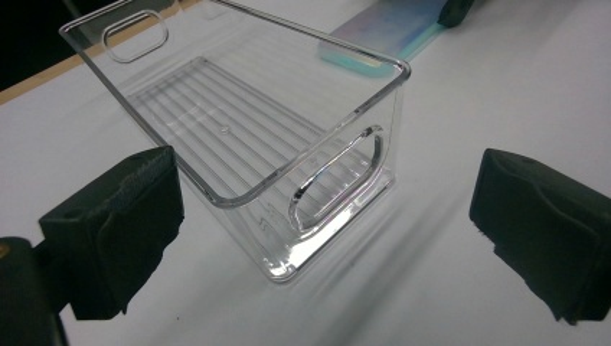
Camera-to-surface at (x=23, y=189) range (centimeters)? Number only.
24.0
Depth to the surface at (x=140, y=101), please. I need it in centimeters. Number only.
29.2
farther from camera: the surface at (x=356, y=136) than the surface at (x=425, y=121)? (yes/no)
no
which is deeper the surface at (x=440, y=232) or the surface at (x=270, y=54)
surface at (x=270, y=54)
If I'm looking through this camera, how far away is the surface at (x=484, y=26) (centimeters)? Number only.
27.8
